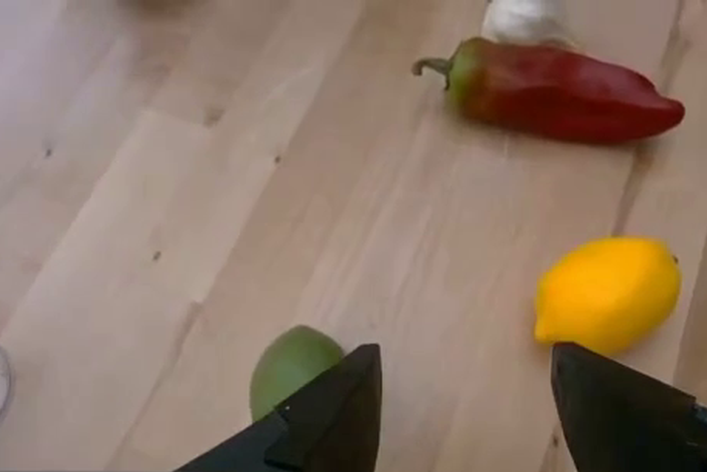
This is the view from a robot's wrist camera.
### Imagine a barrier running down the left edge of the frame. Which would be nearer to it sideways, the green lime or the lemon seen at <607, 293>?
The green lime.

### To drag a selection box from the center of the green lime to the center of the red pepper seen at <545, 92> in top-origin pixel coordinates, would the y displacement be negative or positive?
Negative.

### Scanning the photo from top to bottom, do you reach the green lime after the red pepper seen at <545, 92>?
Yes.

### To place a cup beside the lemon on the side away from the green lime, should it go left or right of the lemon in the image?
Right.

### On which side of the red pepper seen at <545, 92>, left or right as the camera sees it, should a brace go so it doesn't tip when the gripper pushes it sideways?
Right.

